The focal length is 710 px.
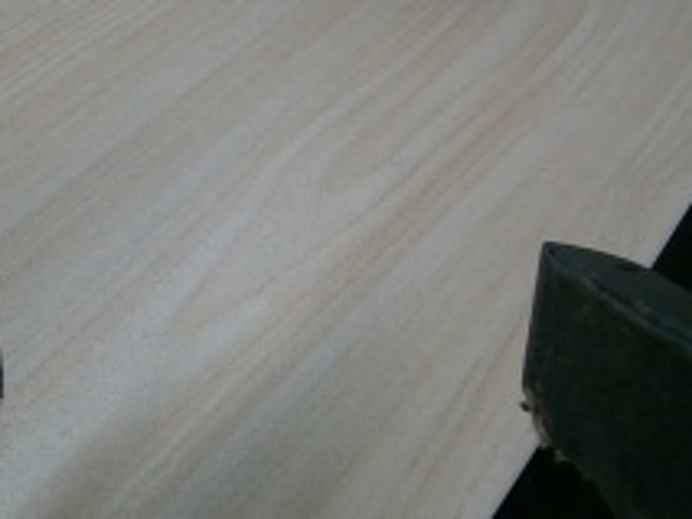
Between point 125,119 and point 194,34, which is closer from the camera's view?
point 125,119

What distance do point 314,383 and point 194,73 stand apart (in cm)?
8.8

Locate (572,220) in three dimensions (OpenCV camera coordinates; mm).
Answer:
(53, -10, 183)

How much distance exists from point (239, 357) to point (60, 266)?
4.3cm

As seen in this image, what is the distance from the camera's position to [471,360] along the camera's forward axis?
156 millimetres

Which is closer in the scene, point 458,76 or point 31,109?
point 31,109

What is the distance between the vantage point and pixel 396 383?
0.149 meters

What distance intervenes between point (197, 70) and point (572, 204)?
100 mm

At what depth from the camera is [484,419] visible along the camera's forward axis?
150 mm

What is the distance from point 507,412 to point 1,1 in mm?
162

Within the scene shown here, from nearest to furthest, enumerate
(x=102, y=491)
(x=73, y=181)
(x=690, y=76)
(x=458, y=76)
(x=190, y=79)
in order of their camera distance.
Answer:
1. (x=102, y=491)
2. (x=73, y=181)
3. (x=190, y=79)
4. (x=458, y=76)
5. (x=690, y=76)

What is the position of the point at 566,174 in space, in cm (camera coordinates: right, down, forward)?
(5.4, -2.2, 19.2)

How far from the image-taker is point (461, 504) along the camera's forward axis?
14.0 cm

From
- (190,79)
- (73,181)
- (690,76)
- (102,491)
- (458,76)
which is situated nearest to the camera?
(102,491)

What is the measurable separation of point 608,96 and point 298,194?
0.099 metres

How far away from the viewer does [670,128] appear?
0.210 metres

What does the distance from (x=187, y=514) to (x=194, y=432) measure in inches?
0.58

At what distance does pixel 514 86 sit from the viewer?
0.672 feet

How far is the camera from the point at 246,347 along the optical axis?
0.472 feet

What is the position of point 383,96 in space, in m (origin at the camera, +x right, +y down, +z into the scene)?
(0.009, -0.043, 0.191)

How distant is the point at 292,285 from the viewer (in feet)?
0.506

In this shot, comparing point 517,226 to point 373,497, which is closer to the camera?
point 373,497

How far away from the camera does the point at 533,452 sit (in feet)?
0.490
